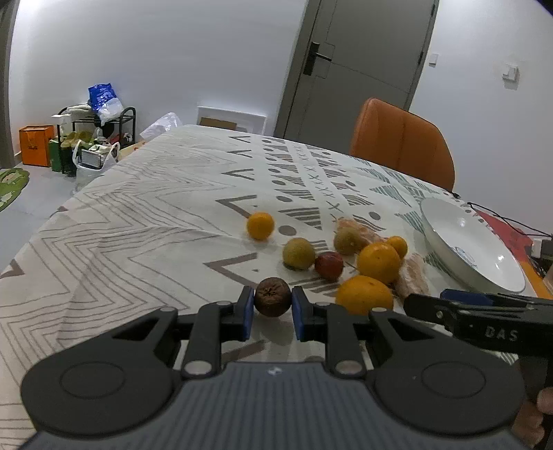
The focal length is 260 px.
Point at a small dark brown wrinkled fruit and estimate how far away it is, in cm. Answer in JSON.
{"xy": [273, 296], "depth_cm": 13.5}
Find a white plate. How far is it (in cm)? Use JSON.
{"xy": [477, 257], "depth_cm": 31.0}
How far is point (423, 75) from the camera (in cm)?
132.8
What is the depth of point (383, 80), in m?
1.430
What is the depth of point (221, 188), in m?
0.284
